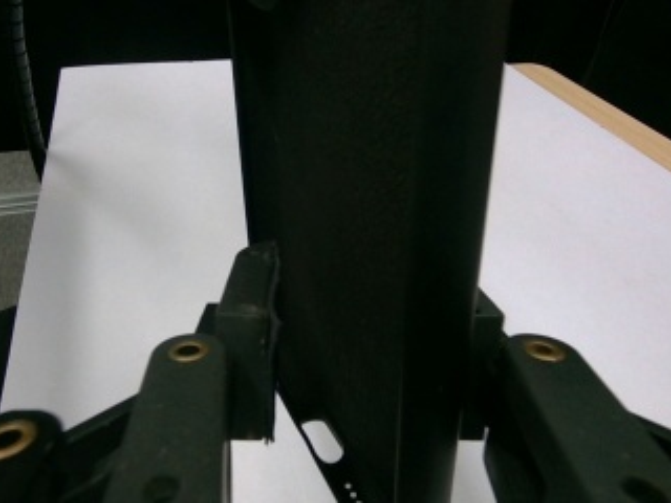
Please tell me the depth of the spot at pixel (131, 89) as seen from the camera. 41.7 cm
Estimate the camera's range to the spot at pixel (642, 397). 23.7 cm
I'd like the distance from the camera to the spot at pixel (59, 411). 19.2 cm
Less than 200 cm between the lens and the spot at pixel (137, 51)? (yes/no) Yes
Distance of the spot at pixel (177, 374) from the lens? 6.3 cm
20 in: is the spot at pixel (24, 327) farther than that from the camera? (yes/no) No
